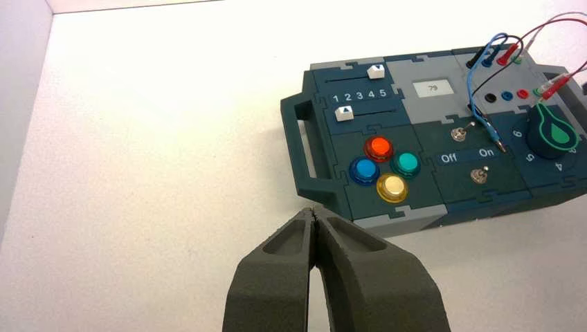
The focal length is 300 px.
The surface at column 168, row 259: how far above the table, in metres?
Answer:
Around 0.000 metres
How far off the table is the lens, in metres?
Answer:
Around 0.378 metres
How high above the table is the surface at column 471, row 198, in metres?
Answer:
Around 0.088 metres
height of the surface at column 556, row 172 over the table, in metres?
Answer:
Around 0.088 metres
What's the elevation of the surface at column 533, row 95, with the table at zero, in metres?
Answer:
Around 0.087 metres
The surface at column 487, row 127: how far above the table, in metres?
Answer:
Around 0.097 metres
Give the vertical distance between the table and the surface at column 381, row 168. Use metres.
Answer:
Around 0.087 metres
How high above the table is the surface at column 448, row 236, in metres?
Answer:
Around 0.000 metres
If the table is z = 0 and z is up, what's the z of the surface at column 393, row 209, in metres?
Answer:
Around 0.087 metres
